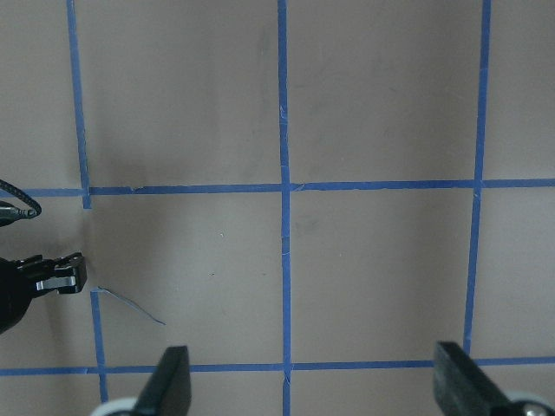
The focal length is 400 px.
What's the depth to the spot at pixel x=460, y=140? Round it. It's 49 centimetres away.
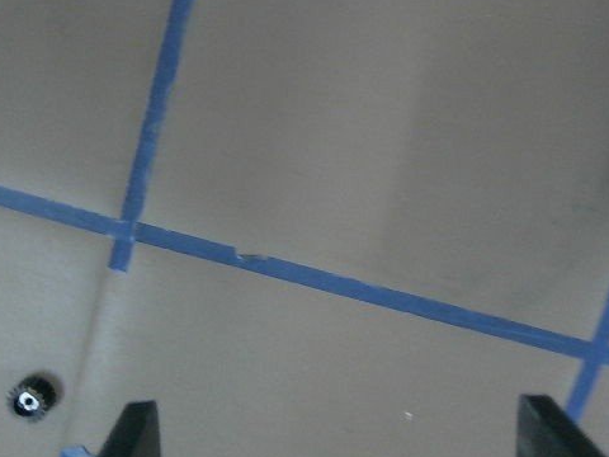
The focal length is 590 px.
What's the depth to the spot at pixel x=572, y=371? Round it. It's 31 centimetres away.
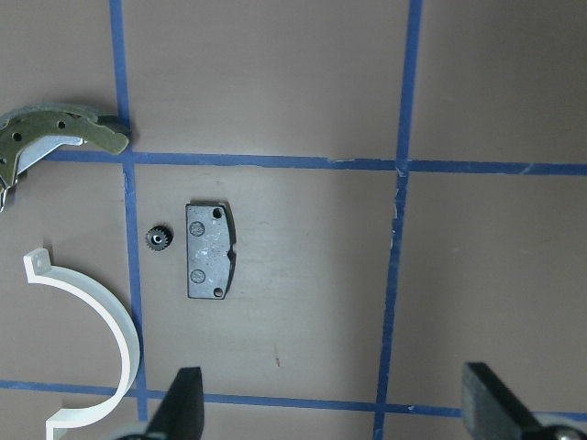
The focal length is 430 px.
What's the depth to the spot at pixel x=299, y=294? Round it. It's 40 centimetres away.
